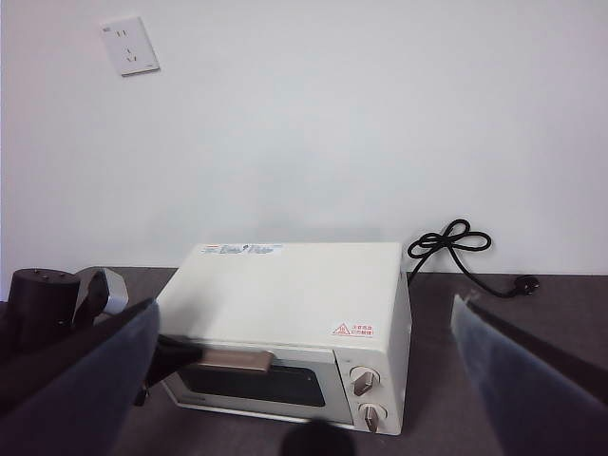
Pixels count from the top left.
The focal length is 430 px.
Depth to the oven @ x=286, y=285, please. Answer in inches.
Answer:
That's 24.0 inches.
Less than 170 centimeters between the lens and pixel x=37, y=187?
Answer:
Yes.
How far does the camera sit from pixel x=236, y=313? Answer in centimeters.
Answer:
Depth: 58.2 centimeters.
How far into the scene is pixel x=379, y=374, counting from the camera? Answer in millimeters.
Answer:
Around 510 millimeters.
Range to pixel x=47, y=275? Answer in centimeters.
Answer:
Around 43.1 centimeters.
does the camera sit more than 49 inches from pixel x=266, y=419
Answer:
No.
